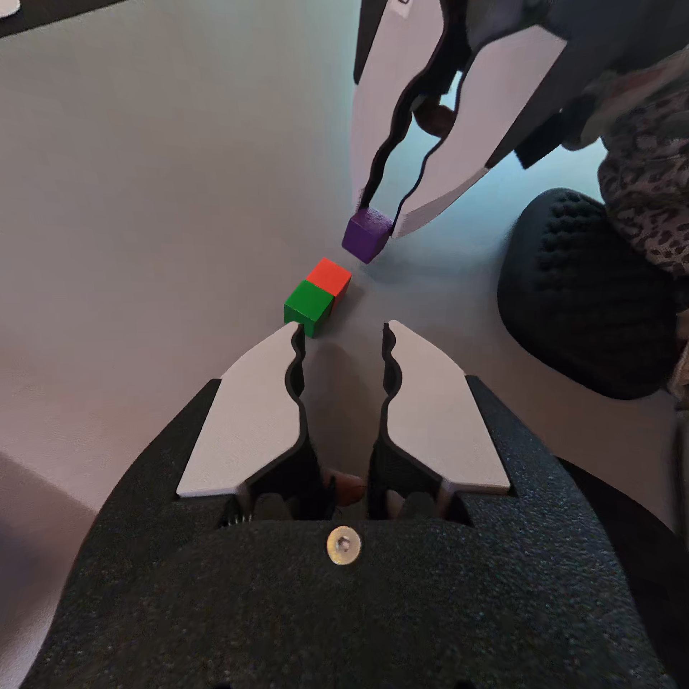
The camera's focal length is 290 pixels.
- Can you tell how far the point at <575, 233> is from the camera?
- ~22.8 centimeters
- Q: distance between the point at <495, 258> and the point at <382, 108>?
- ~14.7 centimeters
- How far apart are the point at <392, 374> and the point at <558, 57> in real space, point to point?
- ~12.5 centimeters
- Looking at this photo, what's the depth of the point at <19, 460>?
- ~12.1 centimeters
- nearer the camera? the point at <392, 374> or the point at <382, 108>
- The point at <392, 374>
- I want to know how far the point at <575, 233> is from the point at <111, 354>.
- ~32.4 centimeters
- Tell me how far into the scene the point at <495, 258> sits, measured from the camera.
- ~22.9 centimeters
